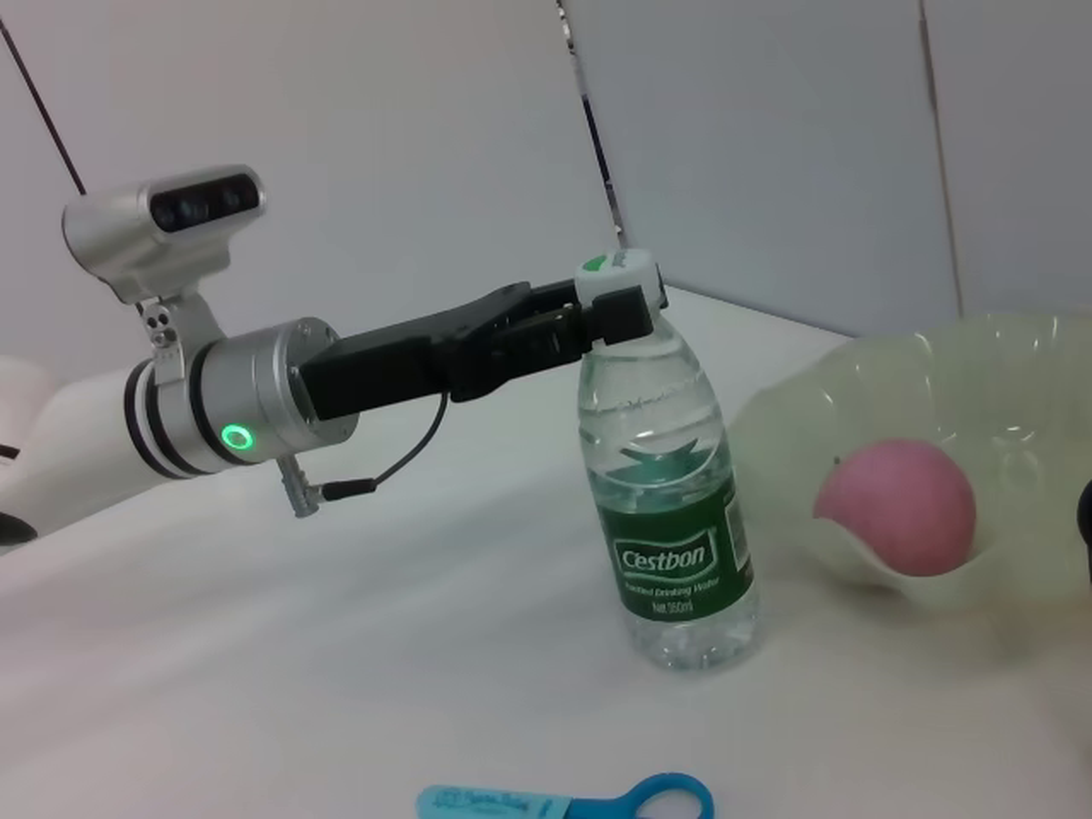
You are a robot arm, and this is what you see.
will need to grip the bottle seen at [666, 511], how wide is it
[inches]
2.2in
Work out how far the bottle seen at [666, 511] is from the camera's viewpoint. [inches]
15.6in
